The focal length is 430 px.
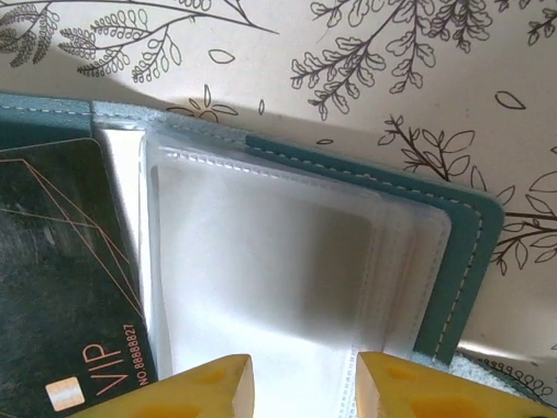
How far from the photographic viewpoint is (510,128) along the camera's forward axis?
0.078 m

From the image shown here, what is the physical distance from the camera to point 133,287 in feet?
0.398

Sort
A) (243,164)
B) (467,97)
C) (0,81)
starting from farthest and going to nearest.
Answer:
(0,81) > (243,164) > (467,97)

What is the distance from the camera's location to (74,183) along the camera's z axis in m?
0.110

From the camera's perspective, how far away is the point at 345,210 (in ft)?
0.310

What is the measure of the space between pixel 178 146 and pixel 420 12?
0.200ft

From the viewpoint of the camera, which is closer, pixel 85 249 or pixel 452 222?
pixel 452 222

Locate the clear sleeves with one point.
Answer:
(276, 254)

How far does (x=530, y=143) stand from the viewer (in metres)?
0.078

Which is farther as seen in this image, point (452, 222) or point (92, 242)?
point (92, 242)

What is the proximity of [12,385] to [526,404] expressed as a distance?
125 millimetres

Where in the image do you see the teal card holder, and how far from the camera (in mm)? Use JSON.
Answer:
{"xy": [472, 243], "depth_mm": 88}

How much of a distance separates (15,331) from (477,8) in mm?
132

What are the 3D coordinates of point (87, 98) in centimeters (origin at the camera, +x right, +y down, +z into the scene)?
(-5.2, -3.0, 11.9)

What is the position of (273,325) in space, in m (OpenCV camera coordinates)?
(-0.001, 0.030, 0.111)

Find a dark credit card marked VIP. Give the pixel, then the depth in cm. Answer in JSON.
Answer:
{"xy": [22, 276], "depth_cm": 11.3}

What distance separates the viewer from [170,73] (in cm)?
10.5

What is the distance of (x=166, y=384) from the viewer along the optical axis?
0.077m

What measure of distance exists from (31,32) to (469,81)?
0.371 feet

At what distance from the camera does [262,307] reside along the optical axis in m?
0.111
